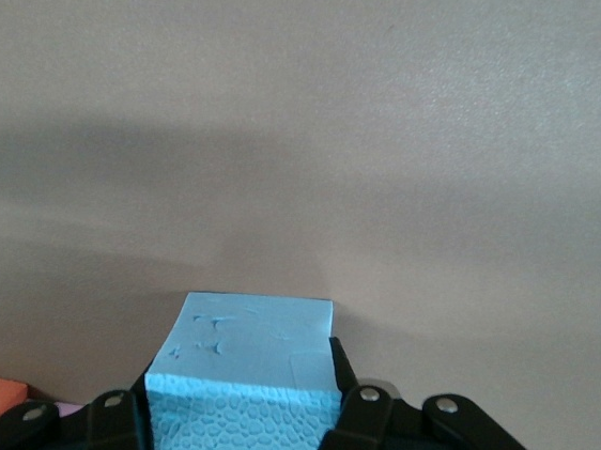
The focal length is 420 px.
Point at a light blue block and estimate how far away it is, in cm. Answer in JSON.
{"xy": [242, 385], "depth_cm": 11.2}
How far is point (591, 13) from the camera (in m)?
0.15
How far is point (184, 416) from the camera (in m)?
0.12
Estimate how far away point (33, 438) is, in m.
0.10
